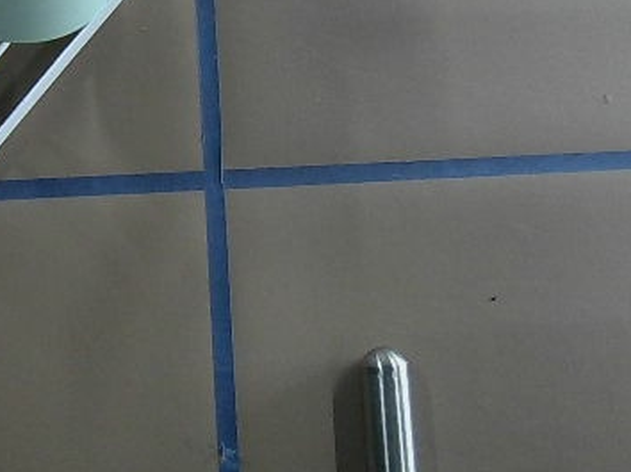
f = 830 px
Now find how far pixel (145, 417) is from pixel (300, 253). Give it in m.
It comes to 0.109 m.
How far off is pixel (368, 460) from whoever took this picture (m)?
0.404 m, roughly.
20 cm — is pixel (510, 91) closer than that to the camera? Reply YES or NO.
NO
